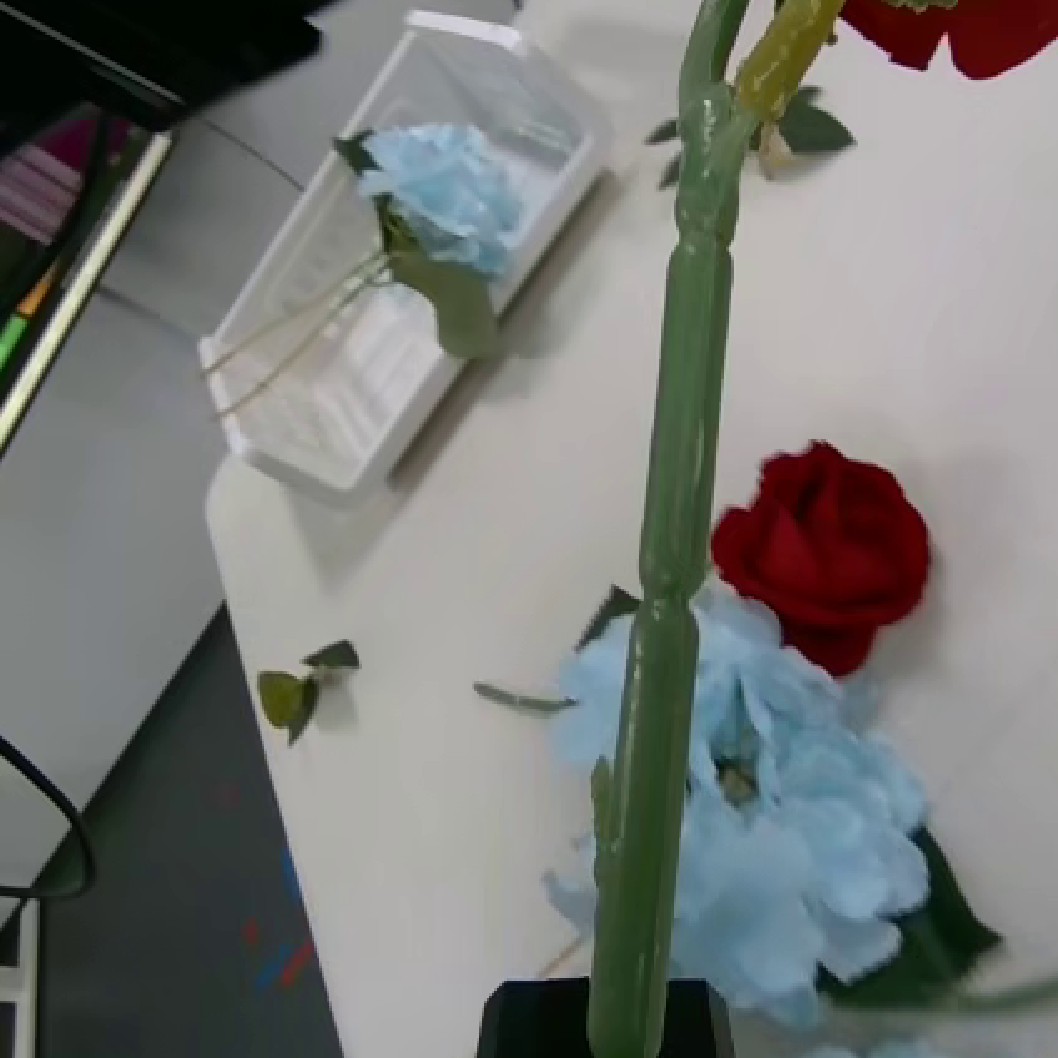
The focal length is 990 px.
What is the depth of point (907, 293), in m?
0.489
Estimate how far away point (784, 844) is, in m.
0.338
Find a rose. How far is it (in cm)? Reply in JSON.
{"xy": [834, 550], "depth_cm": 39.5}
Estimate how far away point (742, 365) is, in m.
0.555
